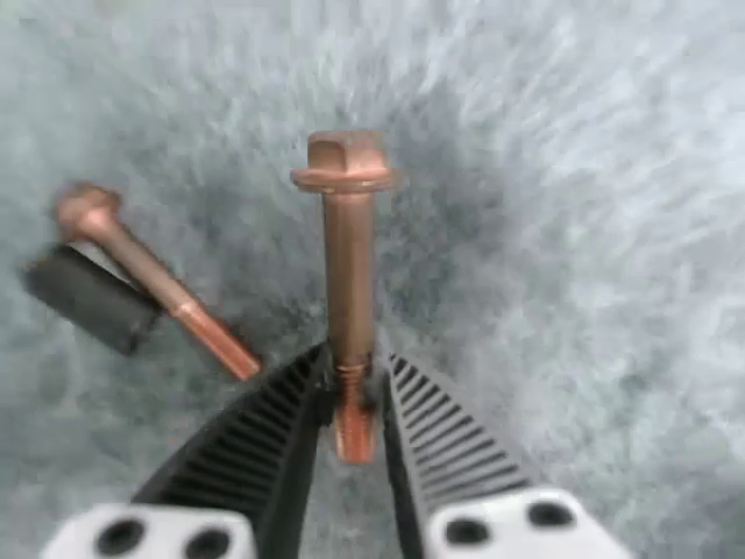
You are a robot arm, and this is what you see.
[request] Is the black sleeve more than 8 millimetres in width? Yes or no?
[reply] yes
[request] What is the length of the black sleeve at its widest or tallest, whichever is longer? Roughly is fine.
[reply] Somewhere around 40 millimetres.
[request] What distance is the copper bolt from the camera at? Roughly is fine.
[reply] Depth: 106 millimetres.
